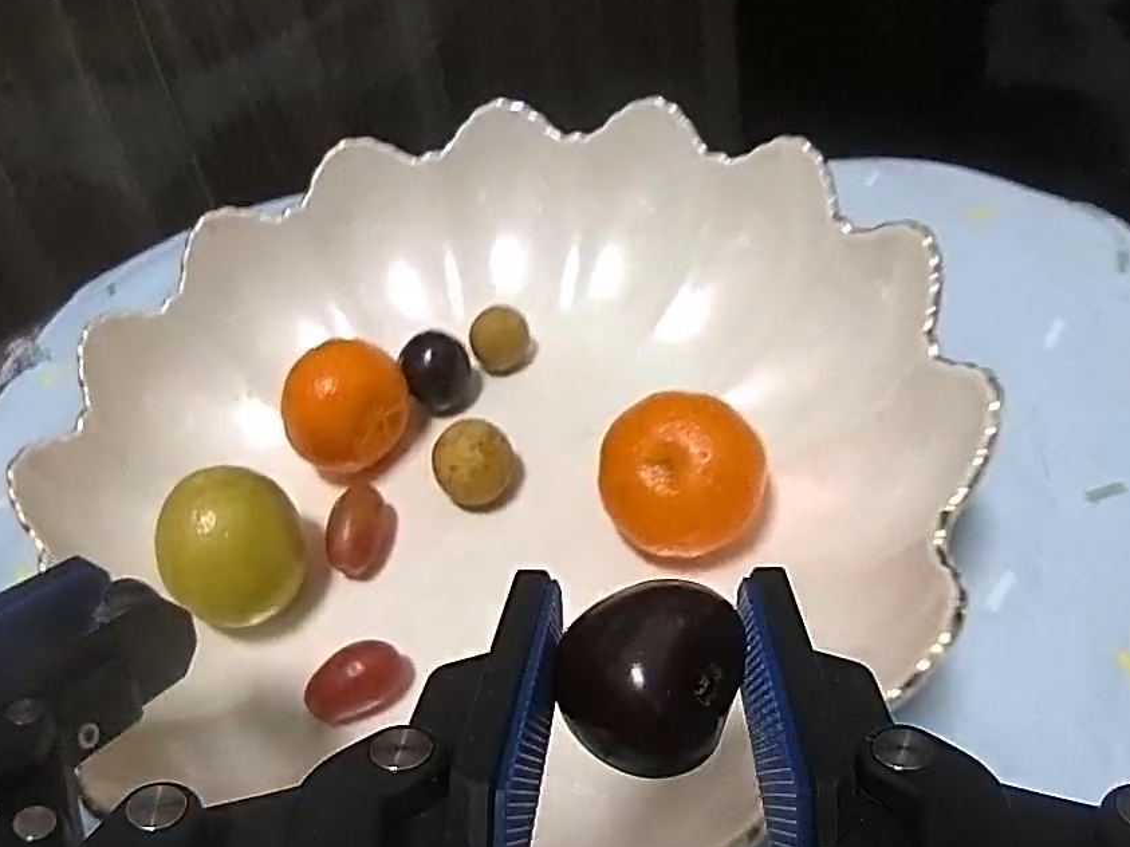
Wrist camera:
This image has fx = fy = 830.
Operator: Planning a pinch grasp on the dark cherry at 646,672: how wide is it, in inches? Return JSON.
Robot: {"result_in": 1.0}
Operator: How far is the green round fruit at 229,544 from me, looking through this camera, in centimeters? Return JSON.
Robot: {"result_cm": 20.5}
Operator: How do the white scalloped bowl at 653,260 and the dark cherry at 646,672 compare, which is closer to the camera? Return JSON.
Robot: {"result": "dark cherry"}
